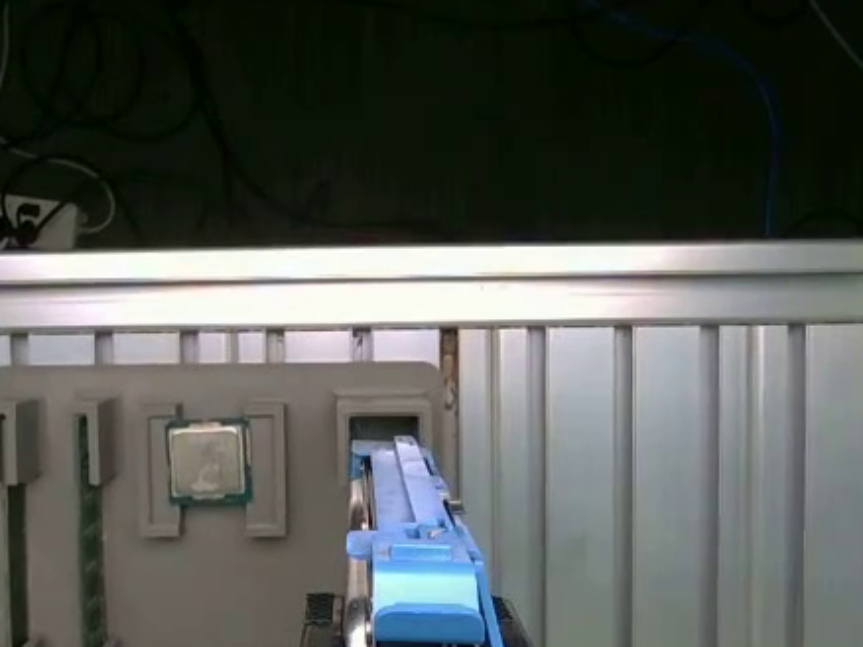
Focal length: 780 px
Q1. Please report the distance between the lens and the processor chip. Use cm. No need to be exact.
A1. 34 cm

Q2. Check whether the processor chip measures more than 7 cm from side to side. Reply YES or NO.
A2. NO

